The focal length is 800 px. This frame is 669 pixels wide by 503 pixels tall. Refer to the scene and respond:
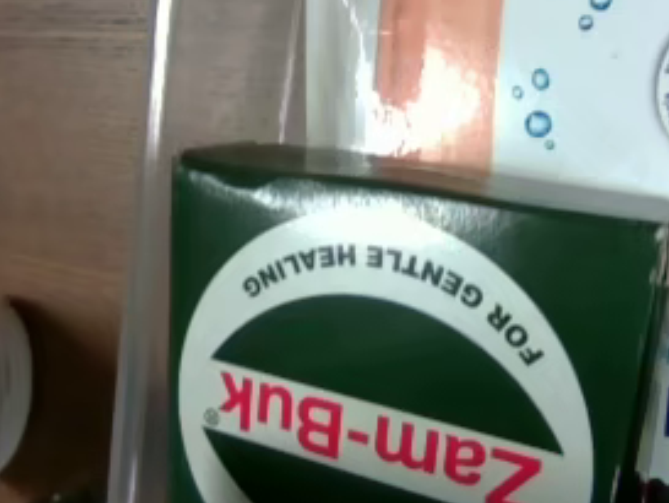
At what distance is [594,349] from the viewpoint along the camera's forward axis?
86mm

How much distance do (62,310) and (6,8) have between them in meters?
0.09

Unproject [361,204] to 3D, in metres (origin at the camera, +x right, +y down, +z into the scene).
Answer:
(0.003, -0.006, 0.096)

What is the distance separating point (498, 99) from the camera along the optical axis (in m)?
0.11

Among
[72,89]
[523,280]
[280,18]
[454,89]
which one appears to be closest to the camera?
[523,280]

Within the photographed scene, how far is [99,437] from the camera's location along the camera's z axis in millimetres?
248

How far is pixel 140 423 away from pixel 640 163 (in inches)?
7.08

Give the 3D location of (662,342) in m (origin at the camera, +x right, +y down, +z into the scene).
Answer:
(0.042, 0.012, 0.099)

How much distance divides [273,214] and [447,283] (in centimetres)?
2.4

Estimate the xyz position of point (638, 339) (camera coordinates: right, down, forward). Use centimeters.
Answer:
(3.3, 1.0, 8.4)

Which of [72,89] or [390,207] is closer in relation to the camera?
[390,207]

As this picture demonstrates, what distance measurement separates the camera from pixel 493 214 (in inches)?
3.52

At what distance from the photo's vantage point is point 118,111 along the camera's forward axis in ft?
0.76

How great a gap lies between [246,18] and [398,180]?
132 mm

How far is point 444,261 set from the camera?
0.303 ft

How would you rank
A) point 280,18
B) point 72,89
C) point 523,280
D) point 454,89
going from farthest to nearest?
1. point 72,89
2. point 280,18
3. point 454,89
4. point 523,280

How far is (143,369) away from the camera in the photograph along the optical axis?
0.24m

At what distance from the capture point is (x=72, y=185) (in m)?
0.24

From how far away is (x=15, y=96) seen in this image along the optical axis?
24.4 cm

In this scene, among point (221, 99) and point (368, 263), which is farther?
point (221, 99)

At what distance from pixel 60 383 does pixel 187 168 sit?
0.546ft

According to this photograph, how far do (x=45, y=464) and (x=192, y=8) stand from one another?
0.484 ft

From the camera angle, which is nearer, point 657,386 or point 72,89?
point 657,386
